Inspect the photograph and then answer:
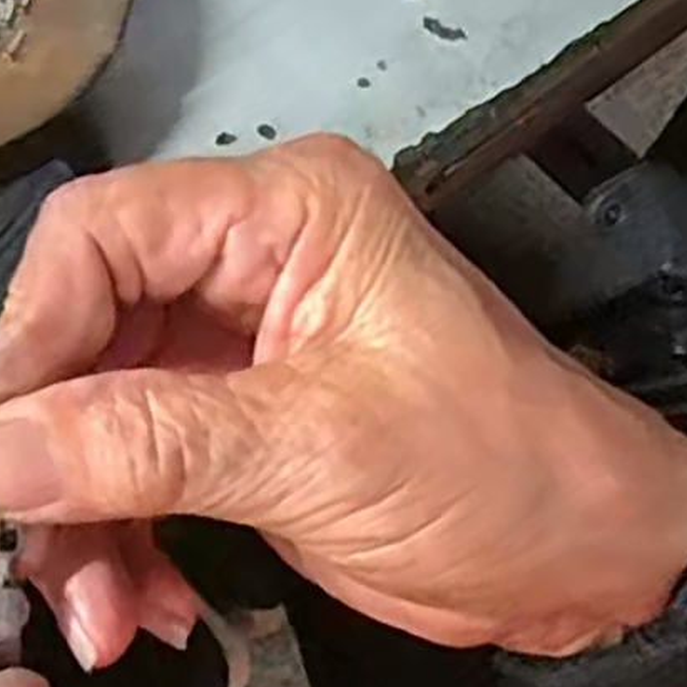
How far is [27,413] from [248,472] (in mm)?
33

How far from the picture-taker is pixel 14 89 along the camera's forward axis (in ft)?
0.809

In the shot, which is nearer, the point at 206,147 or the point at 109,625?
the point at 109,625

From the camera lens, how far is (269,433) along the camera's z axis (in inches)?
6.28

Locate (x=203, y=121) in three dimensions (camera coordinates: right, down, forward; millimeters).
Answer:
(-34, -54, 264)

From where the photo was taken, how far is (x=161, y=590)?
0.612ft

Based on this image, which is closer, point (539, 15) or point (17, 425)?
point (17, 425)

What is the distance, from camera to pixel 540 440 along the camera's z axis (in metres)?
0.170

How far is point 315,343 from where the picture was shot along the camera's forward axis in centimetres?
17.2

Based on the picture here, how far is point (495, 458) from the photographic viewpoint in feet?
0.547

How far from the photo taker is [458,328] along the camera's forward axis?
0.170 meters

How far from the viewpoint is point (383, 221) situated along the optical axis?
17.4 cm

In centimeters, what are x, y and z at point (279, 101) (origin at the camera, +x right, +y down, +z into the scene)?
(-1.6, -6.0, 26.9)

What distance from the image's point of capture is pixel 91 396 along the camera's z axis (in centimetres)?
15.9

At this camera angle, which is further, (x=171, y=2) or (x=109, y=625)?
(x=171, y=2)

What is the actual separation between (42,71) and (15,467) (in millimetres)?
127

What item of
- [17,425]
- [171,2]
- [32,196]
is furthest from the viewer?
[171,2]

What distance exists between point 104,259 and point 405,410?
0.051 m

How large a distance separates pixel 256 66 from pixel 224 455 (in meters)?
0.144

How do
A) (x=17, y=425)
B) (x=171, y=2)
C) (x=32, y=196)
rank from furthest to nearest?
1. (x=171, y=2)
2. (x=32, y=196)
3. (x=17, y=425)

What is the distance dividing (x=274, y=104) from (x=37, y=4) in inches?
2.52

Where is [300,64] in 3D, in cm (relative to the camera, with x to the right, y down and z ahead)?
(-1.1, -7.1, 27.5)
